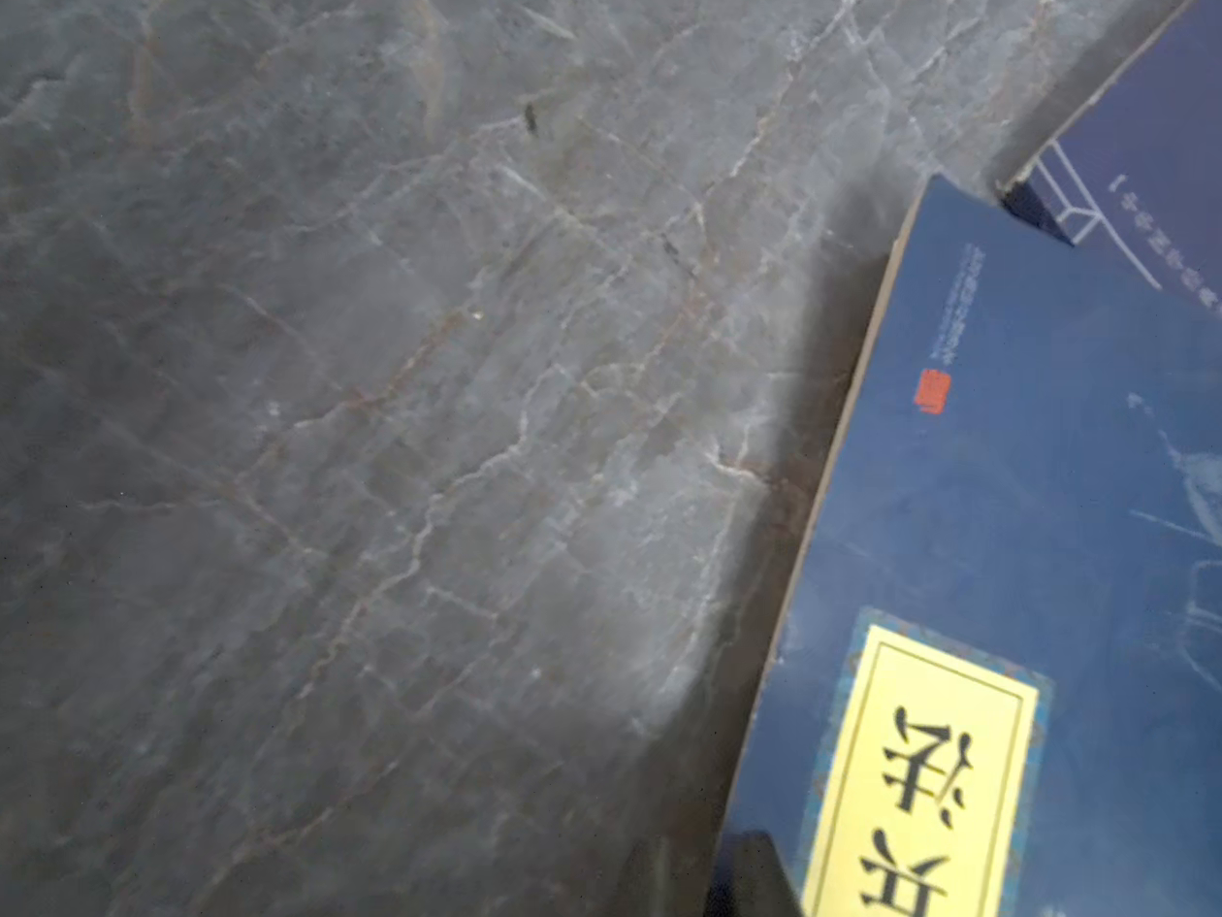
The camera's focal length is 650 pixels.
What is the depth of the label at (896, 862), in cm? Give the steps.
Actual span ≈ 3.0 cm
Endpoints: (813, 846), (1004, 883)
Apparent span = √((1004 - 813)² + (883 - 846)²) = 195 px
Depth = focal length × actual span / apparent span = 650 × 3.0 / 195 = 10.0 cm
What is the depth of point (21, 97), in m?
0.114
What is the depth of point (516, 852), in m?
0.112
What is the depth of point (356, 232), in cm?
12.1
